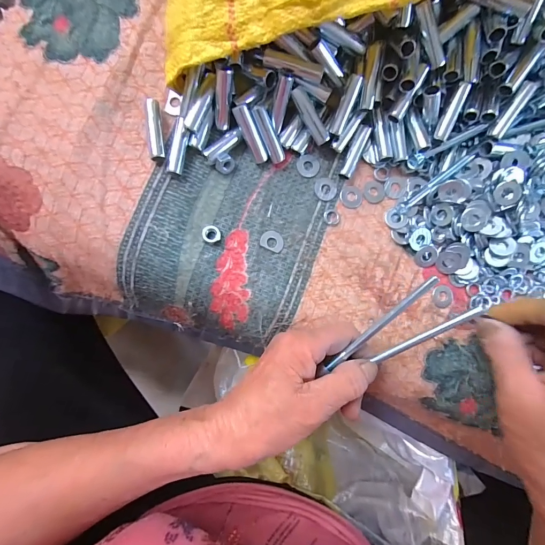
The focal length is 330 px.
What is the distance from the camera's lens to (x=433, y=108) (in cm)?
24.6

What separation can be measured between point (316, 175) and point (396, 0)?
11.7 cm

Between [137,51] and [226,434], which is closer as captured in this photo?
[226,434]

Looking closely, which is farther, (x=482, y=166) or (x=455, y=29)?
(x=482, y=166)

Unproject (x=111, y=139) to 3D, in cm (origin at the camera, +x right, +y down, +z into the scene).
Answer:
(-11.8, -9.7, 24.1)

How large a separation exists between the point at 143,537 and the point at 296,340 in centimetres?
15.4

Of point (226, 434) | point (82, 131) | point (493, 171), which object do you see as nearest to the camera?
point (226, 434)

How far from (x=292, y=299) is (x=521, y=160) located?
0.691 feet

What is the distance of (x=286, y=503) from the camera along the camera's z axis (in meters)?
0.299

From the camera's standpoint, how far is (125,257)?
0.244 metres

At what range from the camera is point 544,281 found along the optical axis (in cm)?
28.3

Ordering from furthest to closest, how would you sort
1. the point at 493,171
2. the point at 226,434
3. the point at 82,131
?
the point at 493,171 > the point at 82,131 > the point at 226,434

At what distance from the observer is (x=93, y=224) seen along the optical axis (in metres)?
0.238

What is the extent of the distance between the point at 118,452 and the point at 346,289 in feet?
0.636

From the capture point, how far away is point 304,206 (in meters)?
0.265

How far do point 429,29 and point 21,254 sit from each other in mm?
348

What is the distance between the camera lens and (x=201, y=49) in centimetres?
20.4

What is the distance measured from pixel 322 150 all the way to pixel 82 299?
0.244 metres

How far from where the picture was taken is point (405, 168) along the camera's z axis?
0.274m

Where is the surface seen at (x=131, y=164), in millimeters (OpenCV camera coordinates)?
(-105, -80, 245)

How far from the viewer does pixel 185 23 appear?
208 mm

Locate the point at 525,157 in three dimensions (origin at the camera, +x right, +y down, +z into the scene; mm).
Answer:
(199, -90, 259)
